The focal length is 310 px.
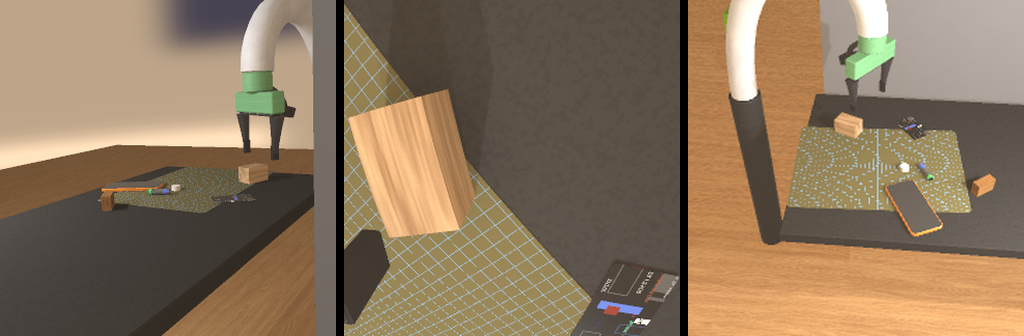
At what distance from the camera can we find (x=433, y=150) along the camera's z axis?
12.6cm

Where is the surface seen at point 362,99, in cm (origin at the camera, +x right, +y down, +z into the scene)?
(-8.7, -3.9, 16.0)

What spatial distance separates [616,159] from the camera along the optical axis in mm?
159

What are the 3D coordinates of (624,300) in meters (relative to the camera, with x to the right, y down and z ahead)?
(0.076, 0.092, 0.188)

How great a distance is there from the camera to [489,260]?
7.35 inches

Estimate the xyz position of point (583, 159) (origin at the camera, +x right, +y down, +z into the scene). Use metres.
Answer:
(0.038, -0.004, 0.161)

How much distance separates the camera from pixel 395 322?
21.8 centimetres

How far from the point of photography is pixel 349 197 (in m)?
0.182

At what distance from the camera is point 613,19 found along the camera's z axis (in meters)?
0.135

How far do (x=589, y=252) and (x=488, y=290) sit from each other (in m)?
0.073

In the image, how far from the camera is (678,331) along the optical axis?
19.9cm

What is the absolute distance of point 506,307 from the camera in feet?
0.652

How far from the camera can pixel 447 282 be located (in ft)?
0.643
